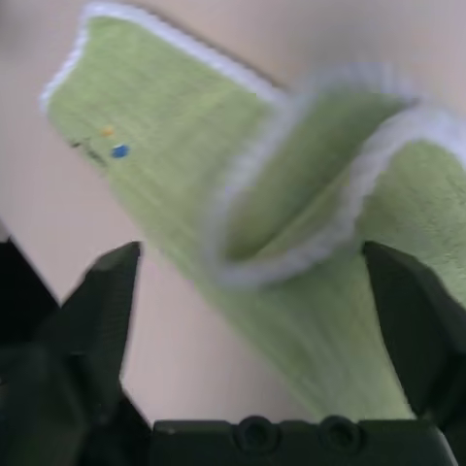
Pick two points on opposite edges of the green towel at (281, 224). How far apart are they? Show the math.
Actual span ≈ 15.6 cm
Opposite edges: (205, 296), (420, 96)
Apparent span = √((420 - 205)² + (296 - 96)²) = 294 px
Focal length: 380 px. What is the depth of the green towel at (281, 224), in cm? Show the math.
Distance from the camera = focal length × actual span / apparent span = 380 × 15.6 / 294 = 20.2 cm
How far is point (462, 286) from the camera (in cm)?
15.6
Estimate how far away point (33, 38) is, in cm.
34.4
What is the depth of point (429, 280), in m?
0.09
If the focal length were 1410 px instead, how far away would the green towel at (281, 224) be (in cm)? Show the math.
Distance from the camera = focal length × actual span / apparent span = 1410 × 15.6 / 294 = 74.8 cm
